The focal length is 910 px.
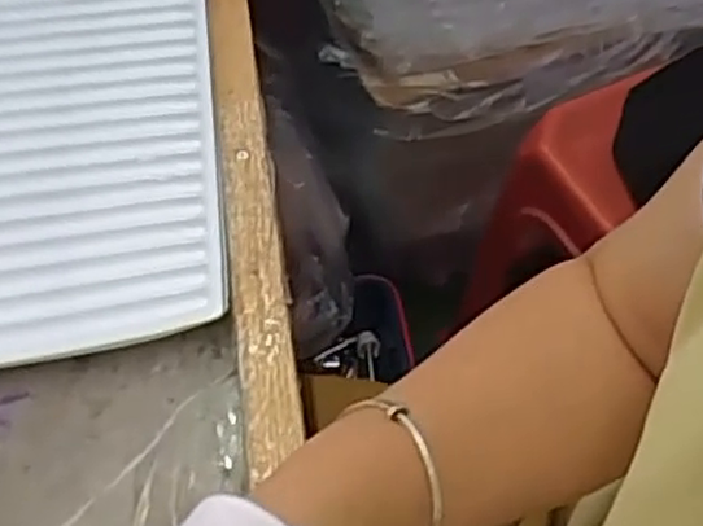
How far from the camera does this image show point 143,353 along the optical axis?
19.75 inches

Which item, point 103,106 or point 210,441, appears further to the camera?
point 103,106

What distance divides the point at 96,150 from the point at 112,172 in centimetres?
2.1

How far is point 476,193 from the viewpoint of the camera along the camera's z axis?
1080 millimetres

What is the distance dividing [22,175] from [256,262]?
156mm

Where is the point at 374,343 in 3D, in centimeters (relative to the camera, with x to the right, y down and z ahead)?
(3.3, 10.7, 124.1)

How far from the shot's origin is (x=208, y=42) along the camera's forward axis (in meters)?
0.616

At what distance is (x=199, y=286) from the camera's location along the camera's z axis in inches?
19.67

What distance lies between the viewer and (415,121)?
2.944 ft

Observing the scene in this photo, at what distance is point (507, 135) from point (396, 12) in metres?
0.210

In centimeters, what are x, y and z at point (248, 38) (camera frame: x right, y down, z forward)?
(-7.0, -15.4, 61.8)

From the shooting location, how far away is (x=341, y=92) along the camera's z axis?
2.963ft

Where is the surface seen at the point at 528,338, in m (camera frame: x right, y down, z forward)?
(0.070, 0.030, 0.357)

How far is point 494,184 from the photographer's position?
3.523ft

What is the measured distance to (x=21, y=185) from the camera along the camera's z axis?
0.549 metres

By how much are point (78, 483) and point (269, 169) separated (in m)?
0.198

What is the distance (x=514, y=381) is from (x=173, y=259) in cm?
23.7

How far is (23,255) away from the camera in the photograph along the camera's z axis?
0.521 meters

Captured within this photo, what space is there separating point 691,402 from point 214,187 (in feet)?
1.111
